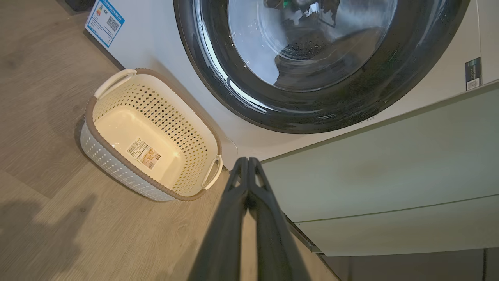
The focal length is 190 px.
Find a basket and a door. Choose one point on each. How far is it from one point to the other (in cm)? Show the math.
Basket: pixel (88, 112), depth ~ 31.9 cm
Door: pixel (218, 86), depth ~ 45.2 cm
Difference in the image plane ~ 21.8 cm
Depth difference = 45.2 - 31.9 = 13.3 cm
Straight-line distance = sqrt(difference in the image plane**2 + depth difference**2) = sqrt(21.8**2 + 13.3**2) = 25.5 cm
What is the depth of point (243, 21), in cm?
39.5
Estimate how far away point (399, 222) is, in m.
0.714
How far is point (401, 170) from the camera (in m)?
0.539
